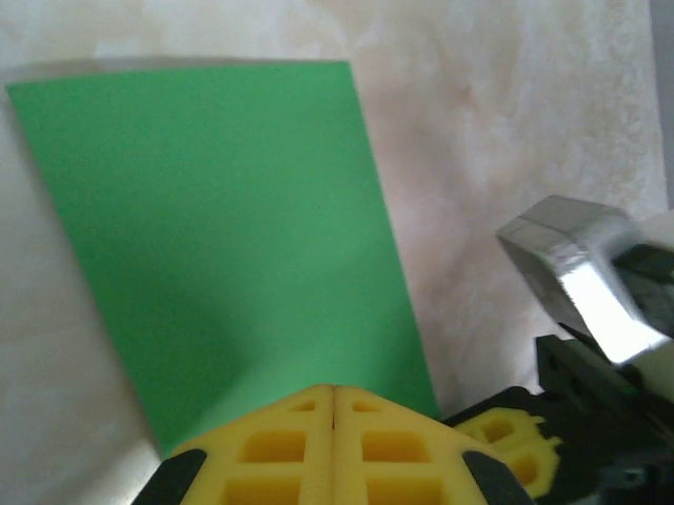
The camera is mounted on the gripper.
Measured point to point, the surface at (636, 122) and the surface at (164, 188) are 0.434 metres apart.
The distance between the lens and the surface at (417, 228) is 0.162 metres.
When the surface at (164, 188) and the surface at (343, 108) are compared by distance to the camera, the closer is the surface at (164, 188).
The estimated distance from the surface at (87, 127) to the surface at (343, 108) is 0.078 metres.
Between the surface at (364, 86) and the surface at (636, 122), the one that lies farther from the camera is the surface at (636, 122).
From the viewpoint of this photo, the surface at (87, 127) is 0.088 metres away.
